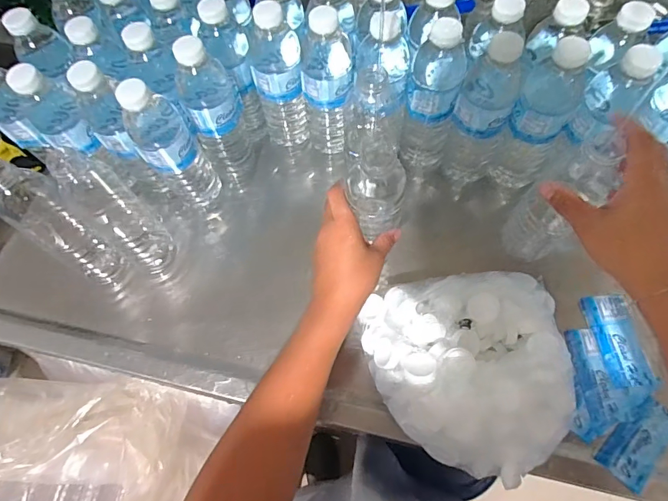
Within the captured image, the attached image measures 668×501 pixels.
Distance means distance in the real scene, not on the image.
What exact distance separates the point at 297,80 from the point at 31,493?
791 millimetres

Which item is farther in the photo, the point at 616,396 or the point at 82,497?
the point at 82,497

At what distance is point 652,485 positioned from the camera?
0.44 meters

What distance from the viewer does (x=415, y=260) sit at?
59.6 cm

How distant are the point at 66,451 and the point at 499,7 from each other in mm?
883

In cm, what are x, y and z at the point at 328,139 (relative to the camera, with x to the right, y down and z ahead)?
(-0.9, -15.6, 60.4)

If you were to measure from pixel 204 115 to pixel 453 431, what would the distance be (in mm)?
428

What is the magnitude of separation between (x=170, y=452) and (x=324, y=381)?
46.2cm

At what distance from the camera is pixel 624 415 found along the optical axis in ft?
1.51

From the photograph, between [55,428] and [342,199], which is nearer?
[342,199]

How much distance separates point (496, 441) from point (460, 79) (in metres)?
0.37

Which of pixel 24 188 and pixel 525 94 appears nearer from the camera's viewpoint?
pixel 24 188

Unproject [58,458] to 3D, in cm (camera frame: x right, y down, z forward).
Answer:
(-45.3, 34.1, 69.7)

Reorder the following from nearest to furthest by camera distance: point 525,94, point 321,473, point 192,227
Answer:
point 525,94 → point 192,227 → point 321,473

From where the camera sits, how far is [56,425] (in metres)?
0.70

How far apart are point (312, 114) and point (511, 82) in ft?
0.79

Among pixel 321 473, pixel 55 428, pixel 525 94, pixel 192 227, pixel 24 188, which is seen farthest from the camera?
pixel 321 473

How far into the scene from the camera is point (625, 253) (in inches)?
13.68

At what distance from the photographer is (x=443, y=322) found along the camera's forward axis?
17.79 inches

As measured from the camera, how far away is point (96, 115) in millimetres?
466

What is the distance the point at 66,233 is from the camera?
0.50 metres

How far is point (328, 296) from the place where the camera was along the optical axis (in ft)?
1.32

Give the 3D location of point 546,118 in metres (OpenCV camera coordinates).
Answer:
(0.226, -0.141, 0.460)
